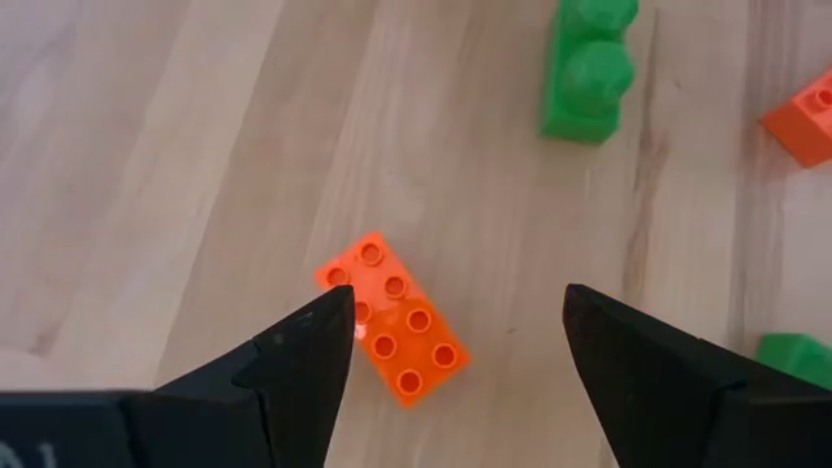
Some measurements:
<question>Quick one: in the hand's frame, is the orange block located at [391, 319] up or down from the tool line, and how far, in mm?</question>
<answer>down 27</answer>
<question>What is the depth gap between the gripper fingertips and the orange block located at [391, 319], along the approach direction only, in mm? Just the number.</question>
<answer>42</answer>
